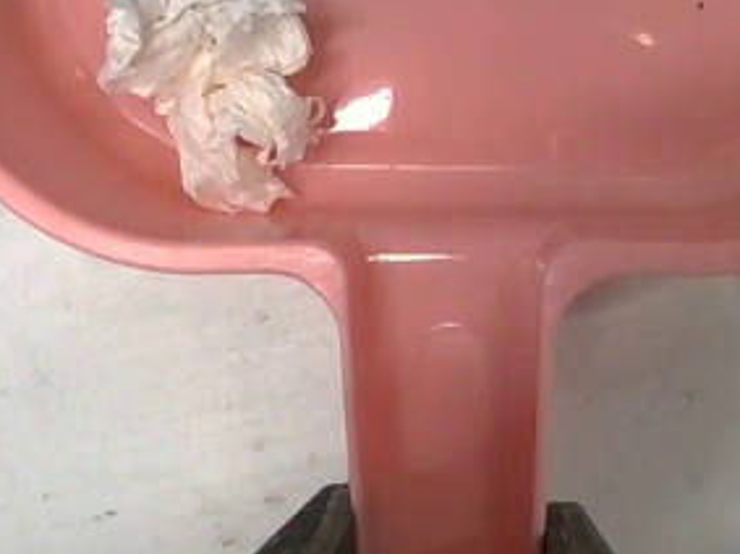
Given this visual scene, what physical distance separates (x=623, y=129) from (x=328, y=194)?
0.043 metres

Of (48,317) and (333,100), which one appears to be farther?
(48,317)

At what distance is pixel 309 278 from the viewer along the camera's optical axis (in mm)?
131

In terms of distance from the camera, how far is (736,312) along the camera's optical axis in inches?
6.06

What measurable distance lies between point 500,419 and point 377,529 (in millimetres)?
22

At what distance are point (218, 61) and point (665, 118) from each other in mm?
62

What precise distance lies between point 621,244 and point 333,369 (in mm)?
58

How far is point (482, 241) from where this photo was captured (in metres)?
0.133

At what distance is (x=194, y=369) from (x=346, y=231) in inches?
1.89

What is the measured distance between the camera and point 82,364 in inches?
6.88

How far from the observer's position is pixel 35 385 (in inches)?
6.96

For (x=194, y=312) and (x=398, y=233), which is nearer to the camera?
(x=398, y=233)

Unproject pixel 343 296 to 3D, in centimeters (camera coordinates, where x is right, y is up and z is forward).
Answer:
(-0.3, -0.3, 13.0)

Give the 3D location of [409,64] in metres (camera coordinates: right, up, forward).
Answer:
(0.006, 0.030, 0.151)

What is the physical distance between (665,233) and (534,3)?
40 mm

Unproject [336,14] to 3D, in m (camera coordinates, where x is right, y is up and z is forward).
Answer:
(-0.004, 0.036, 0.150)

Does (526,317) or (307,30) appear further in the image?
(307,30)

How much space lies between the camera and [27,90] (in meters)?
0.147

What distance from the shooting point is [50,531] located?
18.1 centimetres

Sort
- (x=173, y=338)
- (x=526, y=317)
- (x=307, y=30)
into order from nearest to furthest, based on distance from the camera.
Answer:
(x=526, y=317) < (x=307, y=30) < (x=173, y=338)

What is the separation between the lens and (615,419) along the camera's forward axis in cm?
16.0

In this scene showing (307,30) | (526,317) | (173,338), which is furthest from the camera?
(173,338)

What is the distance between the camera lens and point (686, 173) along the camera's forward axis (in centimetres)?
14.6
